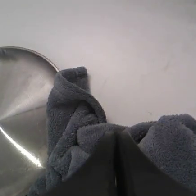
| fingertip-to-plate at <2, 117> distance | 304mm |
